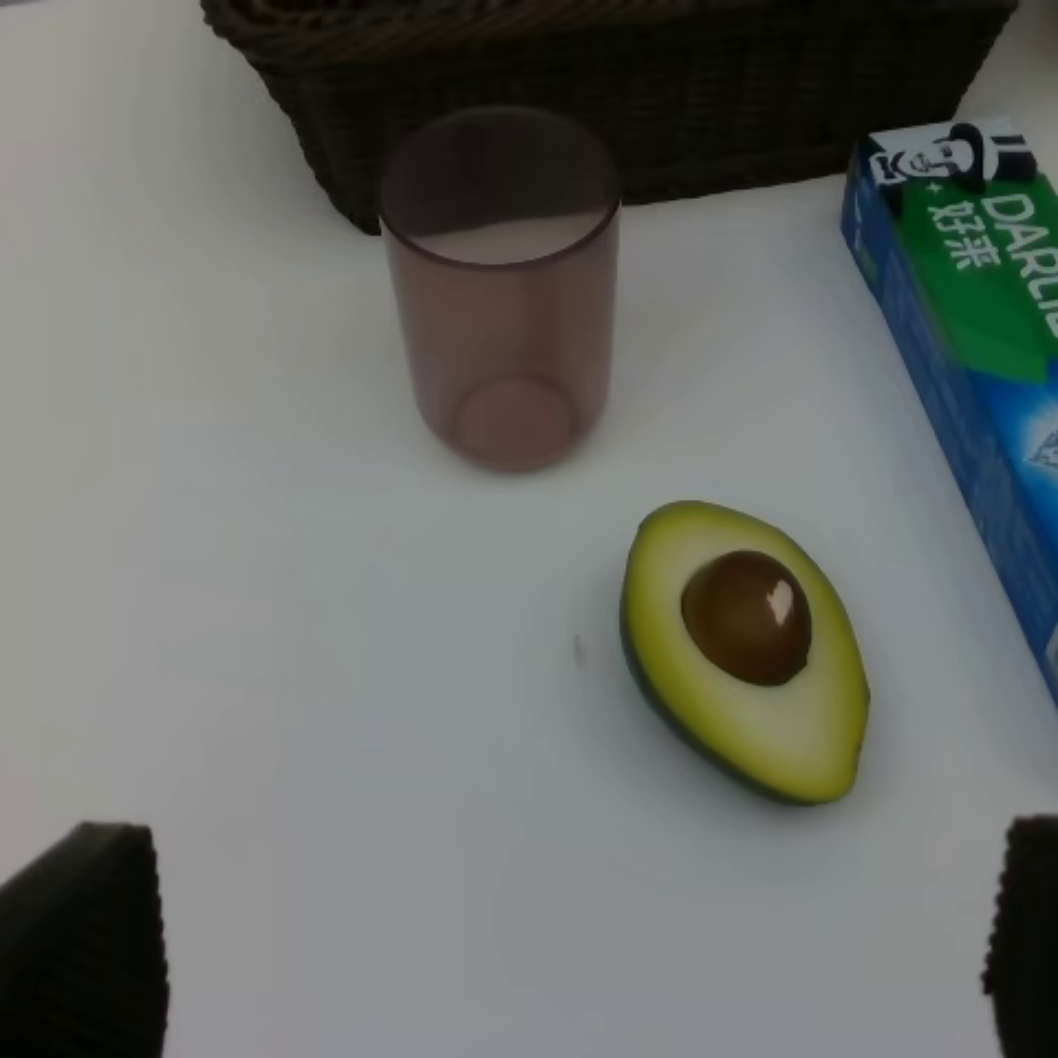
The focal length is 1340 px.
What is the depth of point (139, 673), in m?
0.384
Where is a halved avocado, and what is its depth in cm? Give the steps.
Location: (748, 682)
Edges: (670, 504), (819, 802)
Size in pixels = sqrt((819 - 670)^2 + (802 - 504)^2) = 333 px
Physical size: about 8.7 cm
Distance from the camera = focal length * physical size / size in pixels = 1340 * 8.7 / 333 = 35.0 cm
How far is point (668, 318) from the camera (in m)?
0.467
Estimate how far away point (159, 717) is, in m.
0.376
